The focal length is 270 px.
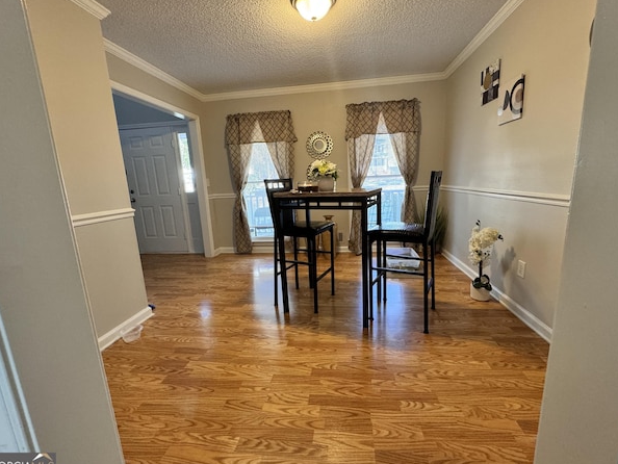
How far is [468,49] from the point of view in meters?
2.72

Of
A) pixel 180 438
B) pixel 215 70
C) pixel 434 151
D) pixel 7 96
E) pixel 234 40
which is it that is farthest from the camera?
pixel 434 151

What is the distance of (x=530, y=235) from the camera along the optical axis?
1.89 meters

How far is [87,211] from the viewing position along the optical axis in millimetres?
1894

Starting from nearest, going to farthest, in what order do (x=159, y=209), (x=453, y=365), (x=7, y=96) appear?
(x=7, y=96) < (x=453, y=365) < (x=159, y=209)

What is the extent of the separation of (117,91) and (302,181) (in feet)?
7.68

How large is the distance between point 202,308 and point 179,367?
0.80 meters

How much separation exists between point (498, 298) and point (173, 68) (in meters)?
3.98

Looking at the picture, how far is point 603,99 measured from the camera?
0.45 metres

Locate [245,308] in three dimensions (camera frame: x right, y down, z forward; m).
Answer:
(-0.56, 0.67, 2.41)

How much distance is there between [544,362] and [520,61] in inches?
80.4

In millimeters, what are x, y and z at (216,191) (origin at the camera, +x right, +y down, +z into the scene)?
(-1437, -631, 4259)

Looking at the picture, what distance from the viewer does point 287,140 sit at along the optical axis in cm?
389

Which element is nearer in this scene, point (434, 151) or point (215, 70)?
point (215, 70)

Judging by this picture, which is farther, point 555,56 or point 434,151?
point 434,151

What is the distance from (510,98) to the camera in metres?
2.04

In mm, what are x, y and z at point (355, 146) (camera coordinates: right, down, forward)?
(655, -1211, 3777)

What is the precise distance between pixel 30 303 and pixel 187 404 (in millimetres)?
1227

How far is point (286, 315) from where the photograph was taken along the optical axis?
222 centimetres

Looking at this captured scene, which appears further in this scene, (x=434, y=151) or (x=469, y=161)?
(x=434, y=151)

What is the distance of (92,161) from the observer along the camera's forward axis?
192 cm

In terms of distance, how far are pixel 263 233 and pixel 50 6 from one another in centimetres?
316

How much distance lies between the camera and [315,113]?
12.5 ft
